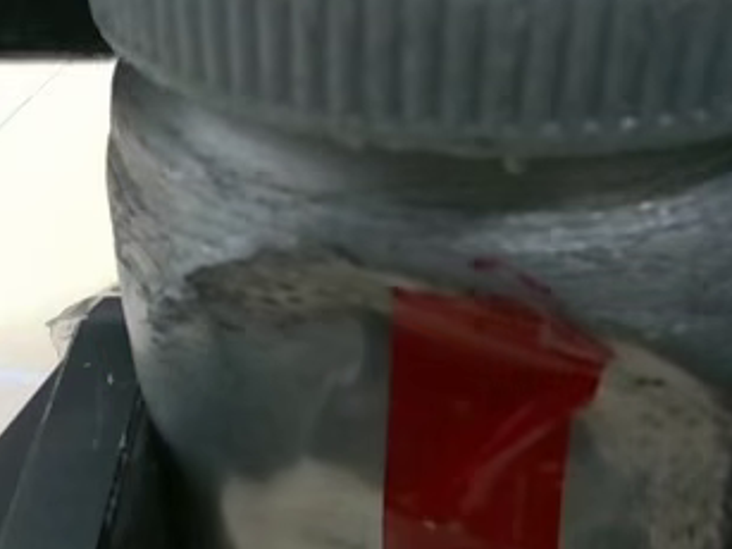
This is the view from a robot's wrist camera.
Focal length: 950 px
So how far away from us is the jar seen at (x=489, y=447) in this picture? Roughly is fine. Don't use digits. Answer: Six centimetres
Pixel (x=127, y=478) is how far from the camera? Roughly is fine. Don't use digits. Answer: Six centimetres
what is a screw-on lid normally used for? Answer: it's used to close a container and keep what's inside from spilling.
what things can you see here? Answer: a grey container with a ribbed top, a red strip, a dark gripper part
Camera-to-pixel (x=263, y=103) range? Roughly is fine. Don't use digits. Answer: Five centimetres
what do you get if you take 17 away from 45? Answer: 45 minus 17 is 28.
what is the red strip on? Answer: the side of the grey container
